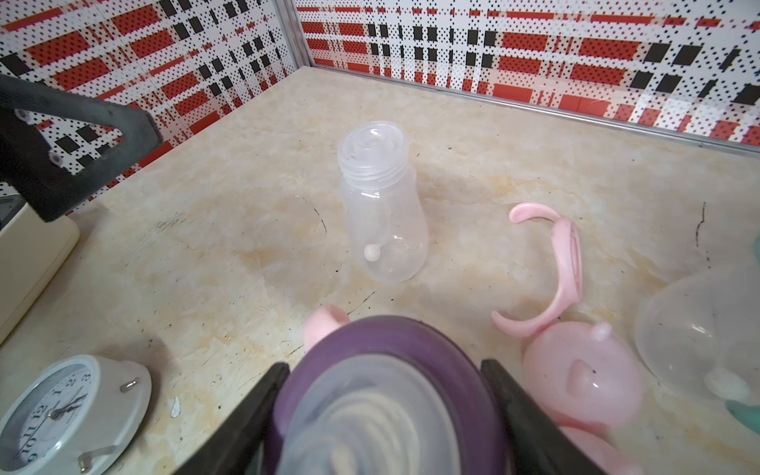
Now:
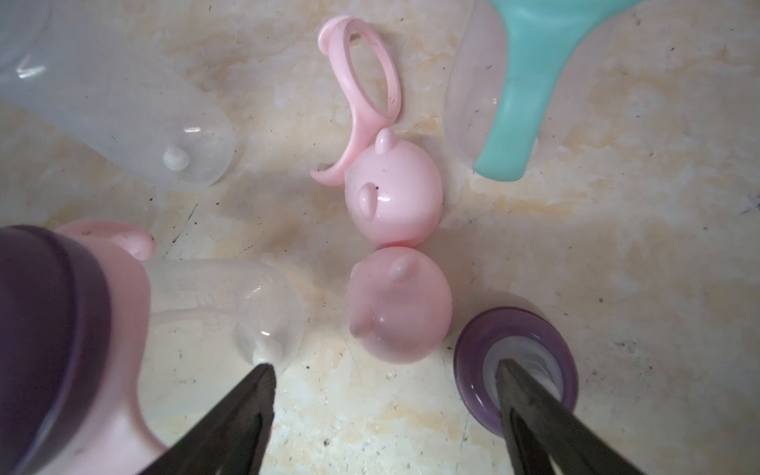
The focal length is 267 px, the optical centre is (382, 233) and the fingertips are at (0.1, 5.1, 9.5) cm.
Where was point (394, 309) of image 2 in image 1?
out of view
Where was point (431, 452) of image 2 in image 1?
out of view
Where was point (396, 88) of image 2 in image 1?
[582, 274]
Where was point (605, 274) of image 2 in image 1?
out of view
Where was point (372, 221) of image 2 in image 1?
[576, 398]
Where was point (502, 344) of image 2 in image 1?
out of view
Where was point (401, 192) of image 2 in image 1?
[615, 386]
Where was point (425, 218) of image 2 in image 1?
[630, 421]
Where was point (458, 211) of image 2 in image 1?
[642, 419]
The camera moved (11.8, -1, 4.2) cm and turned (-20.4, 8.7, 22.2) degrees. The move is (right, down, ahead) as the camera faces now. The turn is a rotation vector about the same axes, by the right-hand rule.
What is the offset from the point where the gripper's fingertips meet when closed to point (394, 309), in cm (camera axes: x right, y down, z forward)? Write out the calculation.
Match in image 1: out of view, so can't triangulate
Depth by eye ~ 14.0 cm
Right of the camera ~ 0.6 cm
Down from the camera ~ 3.7 cm
Offset = (right, down, depth) - fingertips = (0.6, 3.7, 14.0) - (0.1, 5.1, 9.5) = (0.5, -1.4, 4.5) cm
If I closed now, would that point be between the fingertips? no
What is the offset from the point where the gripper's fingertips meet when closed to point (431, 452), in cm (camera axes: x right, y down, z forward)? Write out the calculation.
Match in image 1: out of view, so can't triangulate
Depth by eye ~ 16.2 cm
Right of the camera ~ 3.0 cm
Down from the camera ~ 12.4 cm
Offset = (right, down, depth) - fingertips = (3.0, 12.4, 16.2) - (0.1, 5.1, 9.5) = (2.9, 7.3, 6.7) cm
If I closed now, would that point be between the fingertips? no
